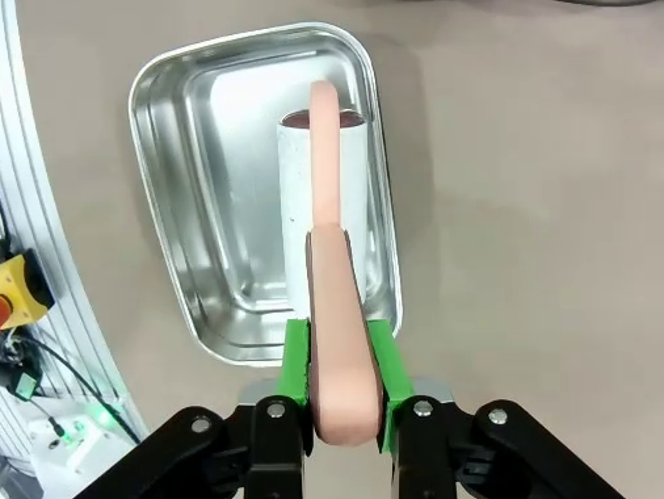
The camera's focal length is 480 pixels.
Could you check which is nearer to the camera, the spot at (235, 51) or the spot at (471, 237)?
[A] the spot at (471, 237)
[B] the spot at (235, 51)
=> [B] the spot at (235, 51)
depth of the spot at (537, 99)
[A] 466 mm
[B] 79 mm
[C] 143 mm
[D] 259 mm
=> [D] 259 mm
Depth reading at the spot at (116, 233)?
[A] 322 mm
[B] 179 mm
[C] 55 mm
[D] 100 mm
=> [A] 322 mm
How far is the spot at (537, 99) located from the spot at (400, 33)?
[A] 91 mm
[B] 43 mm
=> [A] 91 mm
